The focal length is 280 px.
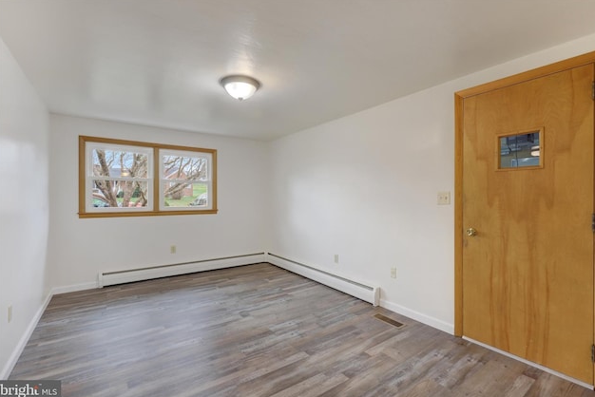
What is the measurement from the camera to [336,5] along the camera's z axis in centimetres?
162

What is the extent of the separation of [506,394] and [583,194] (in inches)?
56.4

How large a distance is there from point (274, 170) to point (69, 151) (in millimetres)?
3074

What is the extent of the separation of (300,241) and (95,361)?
3.08m

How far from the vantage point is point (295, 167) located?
488 cm

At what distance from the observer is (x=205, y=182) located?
5.03 meters

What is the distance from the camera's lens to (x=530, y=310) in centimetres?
213

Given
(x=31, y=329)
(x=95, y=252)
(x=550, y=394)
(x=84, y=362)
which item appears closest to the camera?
(x=550, y=394)

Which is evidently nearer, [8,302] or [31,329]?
[8,302]

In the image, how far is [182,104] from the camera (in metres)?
3.36

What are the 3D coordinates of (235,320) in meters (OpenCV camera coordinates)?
(-0.64, 1.26, 2.92)

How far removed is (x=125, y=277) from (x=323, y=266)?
114 inches

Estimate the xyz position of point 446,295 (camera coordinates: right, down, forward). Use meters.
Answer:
(1.41, 0.92, 2.68)

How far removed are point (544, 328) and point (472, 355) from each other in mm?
548

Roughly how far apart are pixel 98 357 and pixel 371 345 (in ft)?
7.27

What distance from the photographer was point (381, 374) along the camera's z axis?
6.71ft

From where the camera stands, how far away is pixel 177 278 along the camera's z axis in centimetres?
442

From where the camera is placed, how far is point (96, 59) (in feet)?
7.40

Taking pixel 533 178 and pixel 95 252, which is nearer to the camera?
pixel 533 178

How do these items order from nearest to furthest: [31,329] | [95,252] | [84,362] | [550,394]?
[550,394] < [84,362] < [31,329] < [95,252]

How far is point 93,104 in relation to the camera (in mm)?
3366

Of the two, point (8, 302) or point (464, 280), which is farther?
point (464, 280)

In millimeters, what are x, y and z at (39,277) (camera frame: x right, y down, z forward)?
(-2826, 869, 3127)
